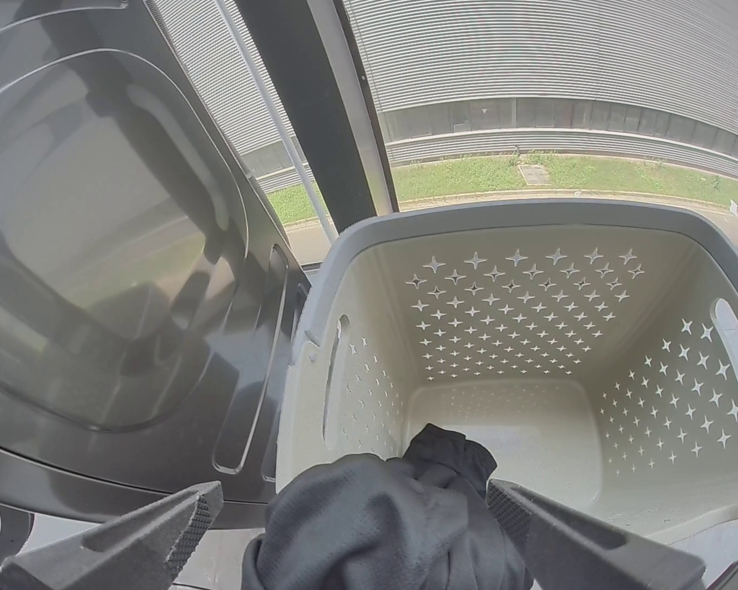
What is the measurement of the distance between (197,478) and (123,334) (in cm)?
13.5

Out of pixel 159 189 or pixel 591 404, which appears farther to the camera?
pixel 591 404

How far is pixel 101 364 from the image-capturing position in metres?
0.14

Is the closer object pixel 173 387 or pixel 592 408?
pixel 173 387

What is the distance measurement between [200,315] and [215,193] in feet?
0.46

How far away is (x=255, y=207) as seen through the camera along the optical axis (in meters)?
0.37

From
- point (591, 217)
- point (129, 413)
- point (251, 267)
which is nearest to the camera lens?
point (129, 413)

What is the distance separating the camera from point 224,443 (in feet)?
0.75

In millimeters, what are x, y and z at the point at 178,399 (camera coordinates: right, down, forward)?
(-156, 81, 191)

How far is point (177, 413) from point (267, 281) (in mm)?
217

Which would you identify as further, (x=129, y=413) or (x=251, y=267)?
(x=251, y=267)

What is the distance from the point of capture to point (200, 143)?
26.9cm

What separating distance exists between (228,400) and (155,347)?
3.87 inches

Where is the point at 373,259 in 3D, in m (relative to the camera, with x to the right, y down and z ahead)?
(0.004, -0.032, 0.252)

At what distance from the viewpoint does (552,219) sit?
0.21 m

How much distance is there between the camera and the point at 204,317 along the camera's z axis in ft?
0.80

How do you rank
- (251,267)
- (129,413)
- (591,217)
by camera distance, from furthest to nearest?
(251,267) → (591,217) → (129,413)

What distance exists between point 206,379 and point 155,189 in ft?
0.58

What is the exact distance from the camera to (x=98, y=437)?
4.61 inches

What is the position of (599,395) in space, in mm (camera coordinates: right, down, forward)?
(337, 132, 326)

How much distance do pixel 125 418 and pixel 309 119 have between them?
34.1cm

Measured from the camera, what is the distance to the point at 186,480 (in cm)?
17.3

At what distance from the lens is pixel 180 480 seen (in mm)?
167
